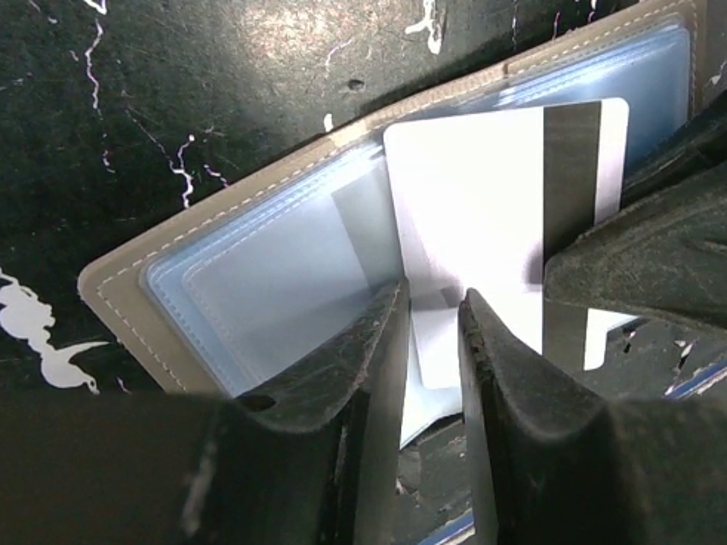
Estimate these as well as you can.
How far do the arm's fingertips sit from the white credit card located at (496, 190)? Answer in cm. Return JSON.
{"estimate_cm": 3.4}
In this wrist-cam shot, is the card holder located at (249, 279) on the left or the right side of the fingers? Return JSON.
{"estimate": "left"}
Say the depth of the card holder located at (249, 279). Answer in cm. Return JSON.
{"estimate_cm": 12.8}
